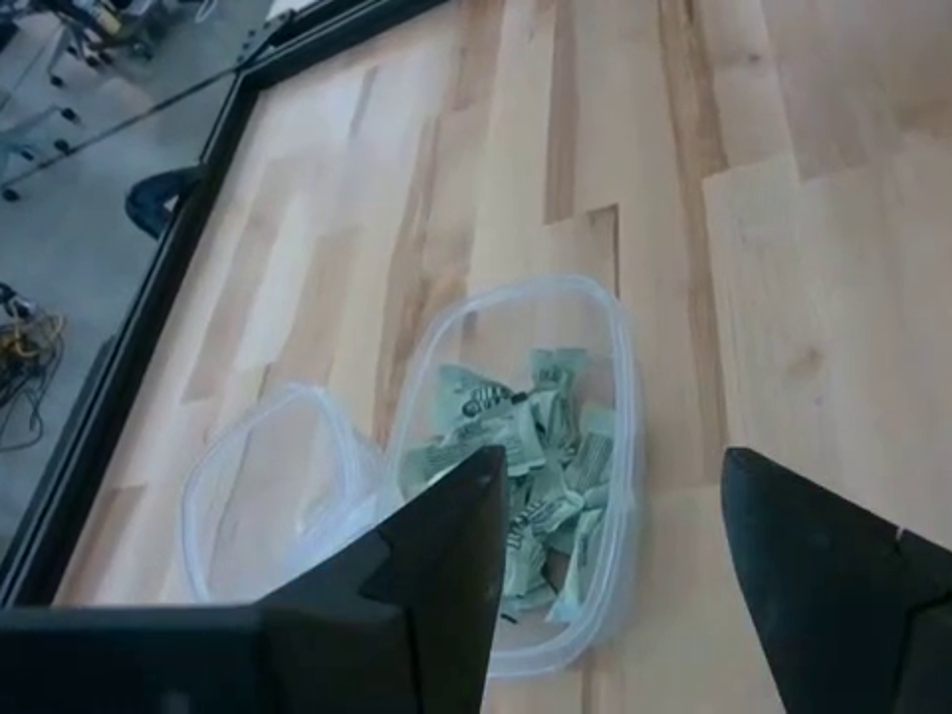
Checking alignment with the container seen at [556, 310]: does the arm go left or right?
left
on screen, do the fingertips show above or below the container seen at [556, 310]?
Below.
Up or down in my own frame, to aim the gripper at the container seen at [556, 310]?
Down.
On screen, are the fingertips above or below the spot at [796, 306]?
Below.
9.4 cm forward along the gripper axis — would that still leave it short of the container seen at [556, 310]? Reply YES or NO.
YES.
